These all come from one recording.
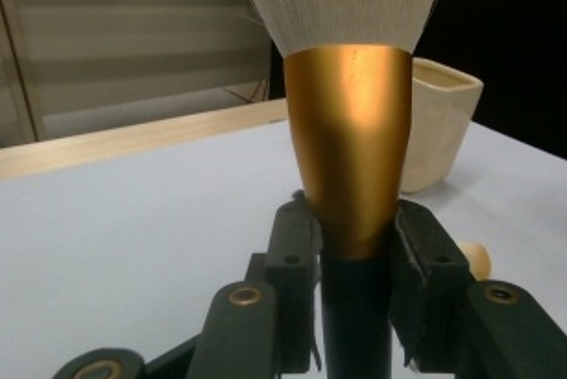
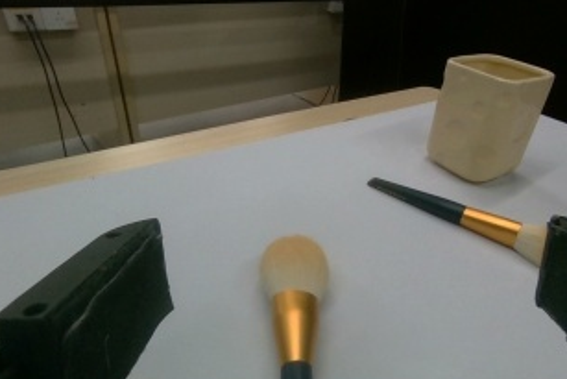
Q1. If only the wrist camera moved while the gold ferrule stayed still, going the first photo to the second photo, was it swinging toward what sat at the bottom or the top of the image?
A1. the top

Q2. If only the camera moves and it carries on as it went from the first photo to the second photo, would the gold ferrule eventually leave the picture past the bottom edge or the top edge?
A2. the bottom edge

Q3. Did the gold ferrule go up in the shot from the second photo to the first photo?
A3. yes

